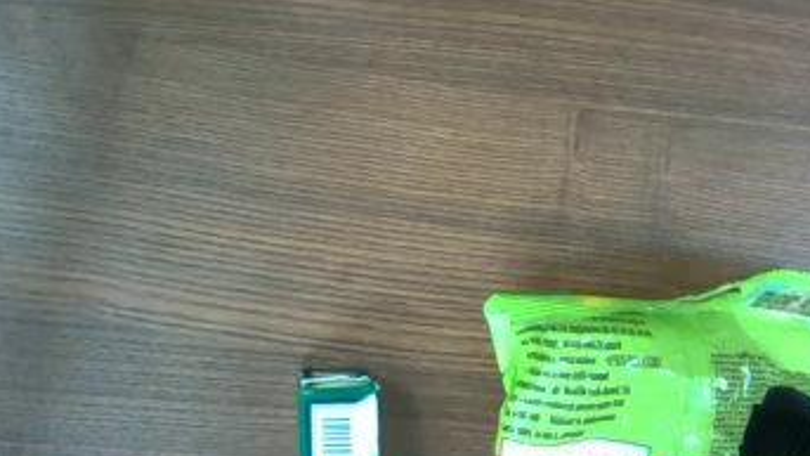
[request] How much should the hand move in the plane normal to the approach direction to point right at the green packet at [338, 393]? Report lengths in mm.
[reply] left by 9 mm and down by 94 mm
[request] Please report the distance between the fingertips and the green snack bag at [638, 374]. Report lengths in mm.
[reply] 172 mm
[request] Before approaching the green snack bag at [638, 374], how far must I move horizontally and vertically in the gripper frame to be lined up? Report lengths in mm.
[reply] right by 85 mm and down by 94 mm
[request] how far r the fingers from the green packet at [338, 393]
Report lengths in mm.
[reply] 143 mm
